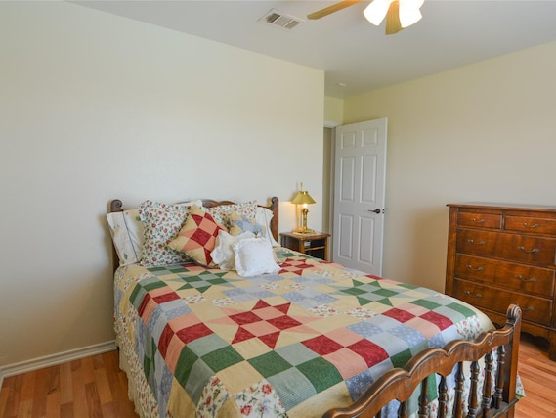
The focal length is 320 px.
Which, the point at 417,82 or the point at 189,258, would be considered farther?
the point at 417,82

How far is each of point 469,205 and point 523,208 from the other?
1.24 ft

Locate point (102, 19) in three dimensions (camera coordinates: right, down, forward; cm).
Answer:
(-127, -136, 230)

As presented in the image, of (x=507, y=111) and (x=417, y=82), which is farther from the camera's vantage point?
(x=417, y=82)

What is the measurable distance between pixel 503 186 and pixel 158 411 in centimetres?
328

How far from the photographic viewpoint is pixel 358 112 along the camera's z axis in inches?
171

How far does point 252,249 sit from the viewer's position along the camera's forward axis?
210cm

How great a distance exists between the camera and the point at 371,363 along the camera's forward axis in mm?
1084

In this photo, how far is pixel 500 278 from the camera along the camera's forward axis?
2.61 meters

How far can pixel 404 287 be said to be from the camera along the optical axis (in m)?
1.79

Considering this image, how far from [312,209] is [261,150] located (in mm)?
909

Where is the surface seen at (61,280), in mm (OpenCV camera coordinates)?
(-1536, 504, 2257)

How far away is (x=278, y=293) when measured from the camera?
1701 millimetres

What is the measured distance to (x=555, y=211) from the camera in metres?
2.30

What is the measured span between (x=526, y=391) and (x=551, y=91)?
2341 mm

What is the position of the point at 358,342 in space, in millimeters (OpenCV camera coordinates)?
(289, 481, 1172)

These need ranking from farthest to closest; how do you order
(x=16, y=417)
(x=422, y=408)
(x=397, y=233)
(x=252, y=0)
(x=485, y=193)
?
(x=397, y=233) > (x=485, y=193) > (x=252, y=0) > (x=16, y=417) > (x=422, y=408)

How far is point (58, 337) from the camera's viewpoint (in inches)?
89.1

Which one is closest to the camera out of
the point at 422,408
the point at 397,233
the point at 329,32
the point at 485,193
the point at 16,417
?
the point at 422,408

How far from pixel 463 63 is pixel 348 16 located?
1.56m

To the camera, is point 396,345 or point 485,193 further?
point 485,193

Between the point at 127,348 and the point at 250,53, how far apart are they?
8.50 ft

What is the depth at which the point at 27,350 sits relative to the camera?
217 centimetres
